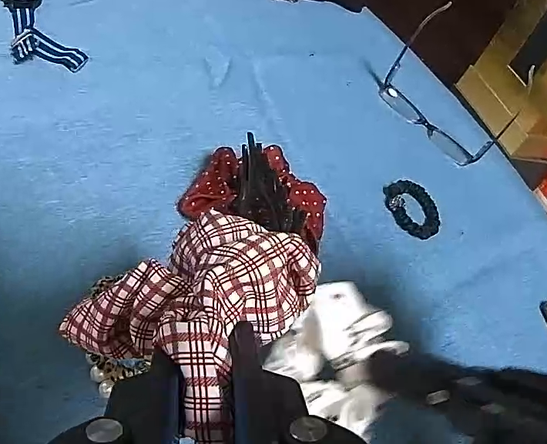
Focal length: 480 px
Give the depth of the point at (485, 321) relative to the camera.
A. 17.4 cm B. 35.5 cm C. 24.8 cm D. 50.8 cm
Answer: B
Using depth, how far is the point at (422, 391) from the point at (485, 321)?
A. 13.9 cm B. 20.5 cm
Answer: B
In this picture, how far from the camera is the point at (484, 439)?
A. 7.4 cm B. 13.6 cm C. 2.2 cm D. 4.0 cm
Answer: B
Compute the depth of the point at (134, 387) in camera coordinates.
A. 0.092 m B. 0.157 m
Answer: A
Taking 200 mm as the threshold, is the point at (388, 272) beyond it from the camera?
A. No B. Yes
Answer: B
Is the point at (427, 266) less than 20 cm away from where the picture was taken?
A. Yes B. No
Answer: B
